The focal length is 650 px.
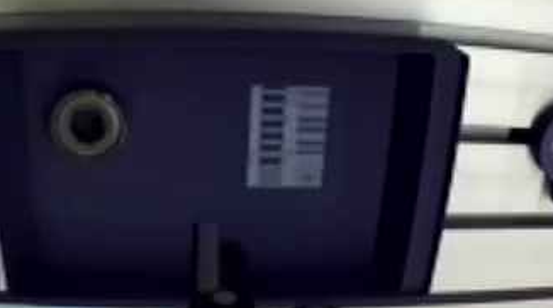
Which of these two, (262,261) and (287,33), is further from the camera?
(262,261)

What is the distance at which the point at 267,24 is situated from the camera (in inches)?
11.46

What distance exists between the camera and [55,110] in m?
0.27

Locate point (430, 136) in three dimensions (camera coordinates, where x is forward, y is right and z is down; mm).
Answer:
(288, 69, -8)

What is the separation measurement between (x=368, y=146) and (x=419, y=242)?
0.05 meters

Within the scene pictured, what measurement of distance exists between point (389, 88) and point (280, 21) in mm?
59

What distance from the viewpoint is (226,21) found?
0.29 m

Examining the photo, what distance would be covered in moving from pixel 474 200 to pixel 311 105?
4.27 inches

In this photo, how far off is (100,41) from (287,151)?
10.1 centimetres

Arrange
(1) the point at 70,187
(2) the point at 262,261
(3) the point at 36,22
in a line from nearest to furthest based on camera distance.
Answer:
(3) the point at 36,22, (1) the point at 70,187, (2) the point at 262,261

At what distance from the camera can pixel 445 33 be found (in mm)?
306

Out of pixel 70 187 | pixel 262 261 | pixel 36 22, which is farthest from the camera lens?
pixel 262 261

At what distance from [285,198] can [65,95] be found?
115 mm

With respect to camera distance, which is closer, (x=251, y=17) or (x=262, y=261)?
(x=251, y=17)

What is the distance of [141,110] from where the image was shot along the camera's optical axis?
0.951 feet

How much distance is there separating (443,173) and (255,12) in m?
0.11

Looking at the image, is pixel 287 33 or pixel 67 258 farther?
pixel 67 258

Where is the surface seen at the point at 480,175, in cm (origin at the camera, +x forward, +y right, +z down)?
(33.2, 10.8, 1.1)

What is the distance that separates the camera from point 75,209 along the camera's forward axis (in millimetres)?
304

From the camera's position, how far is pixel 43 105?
28.3 cm

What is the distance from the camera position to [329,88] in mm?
296

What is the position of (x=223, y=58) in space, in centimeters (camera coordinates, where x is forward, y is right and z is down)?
(28.6, -2.3, -4.2)

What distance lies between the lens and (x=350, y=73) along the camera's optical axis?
29.5 centimetres
